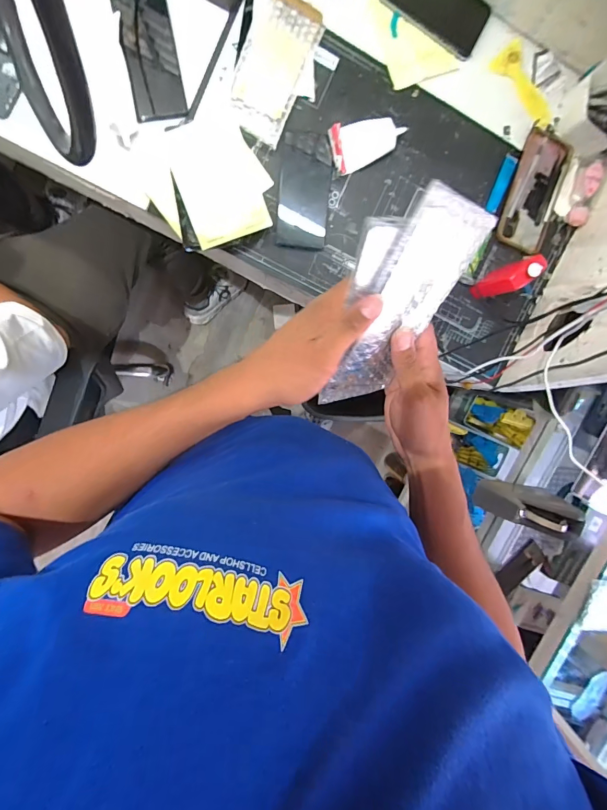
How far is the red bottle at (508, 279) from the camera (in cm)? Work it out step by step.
Edges: (470, 294), (547, 264)
Physical size ≈ 11.9 cm
Apparent size = √((547 - 470)² + (294 - 264)²) = 83 px
Focal length ≈ 380 px
Distance = focal length · physical size / apparent size = 380 · 11.9 / 83 = 54.5 cm
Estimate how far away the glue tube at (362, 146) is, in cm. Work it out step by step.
Edges: (328, 141), (407, 127)
Physical size ≈ 11.3 cm
Apparent size = √((407 - 328)² + (141 - 127)²) = 80 px
Distance = focal length · physical size / apparent size = 380 · 11.3 / 80 = 53.7 cm
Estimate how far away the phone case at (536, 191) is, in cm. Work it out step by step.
Edges: (550, 132), (513, 248)
Physical size ≈ 18.8 cm
Apparent size = √((550 - 513)² + (248 - 132)²) = 122 px
Distance = focal length · physical size / apparent size = 380 · 18.8 / 122 = 58.6 cm
